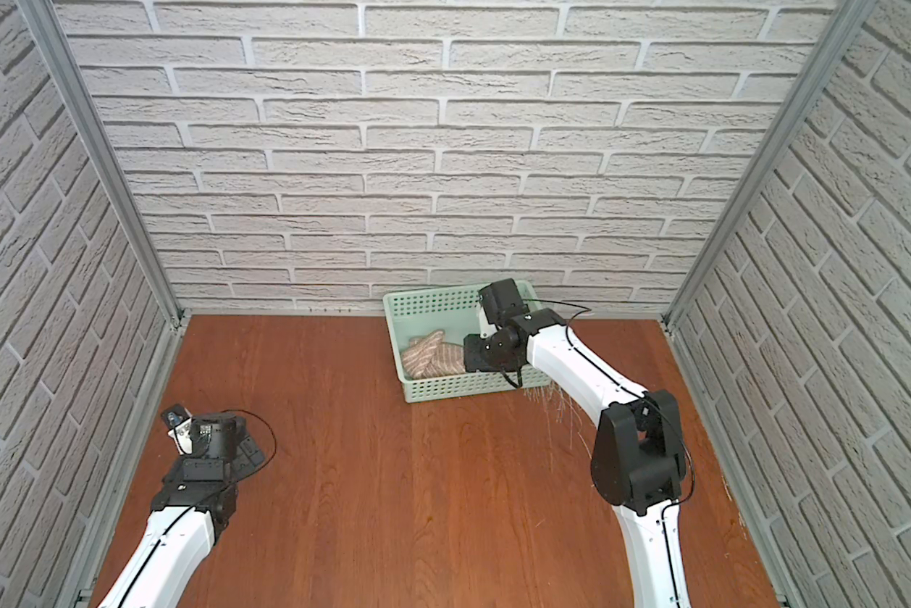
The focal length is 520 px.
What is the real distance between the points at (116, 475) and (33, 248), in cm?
45.7
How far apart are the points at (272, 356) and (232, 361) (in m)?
0.086
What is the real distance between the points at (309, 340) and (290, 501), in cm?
38.9
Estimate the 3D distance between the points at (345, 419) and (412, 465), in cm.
16.8
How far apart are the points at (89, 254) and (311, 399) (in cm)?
48.3
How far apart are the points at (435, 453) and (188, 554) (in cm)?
54.6
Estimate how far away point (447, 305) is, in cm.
120.5
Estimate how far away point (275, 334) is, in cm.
120.0
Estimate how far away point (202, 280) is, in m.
1.199
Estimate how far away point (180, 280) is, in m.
1.196
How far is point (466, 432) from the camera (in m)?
1.037
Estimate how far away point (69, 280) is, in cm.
87.6
